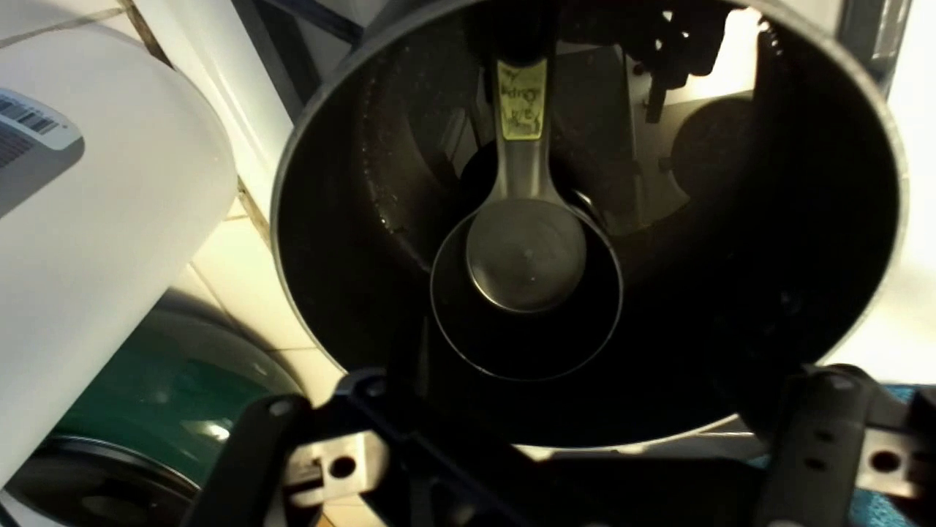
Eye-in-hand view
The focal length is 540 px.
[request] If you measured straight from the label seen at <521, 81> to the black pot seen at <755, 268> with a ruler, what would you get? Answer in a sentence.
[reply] A string stretched from the label seen at <521, 81> to the black pot seen at <755, 268> would measure 12.6 centimeters.
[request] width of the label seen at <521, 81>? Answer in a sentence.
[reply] The true width of the label seen at <521, 81> is 1.5 centimeters.
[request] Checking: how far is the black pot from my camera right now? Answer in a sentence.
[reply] The picture puts the black pot at a depth of 22.1 centimeters.
